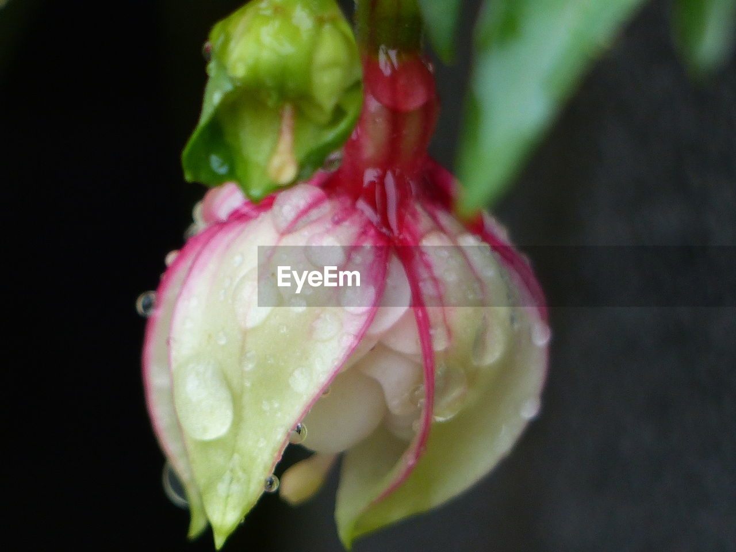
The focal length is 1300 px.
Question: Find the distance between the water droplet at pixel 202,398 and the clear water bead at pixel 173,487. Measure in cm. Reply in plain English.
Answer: It comes to 1.5cm.

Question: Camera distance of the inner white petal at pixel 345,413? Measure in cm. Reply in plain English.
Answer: About 8.6cm from the camera.

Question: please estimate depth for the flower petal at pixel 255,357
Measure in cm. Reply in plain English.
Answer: 8.1cm or so.

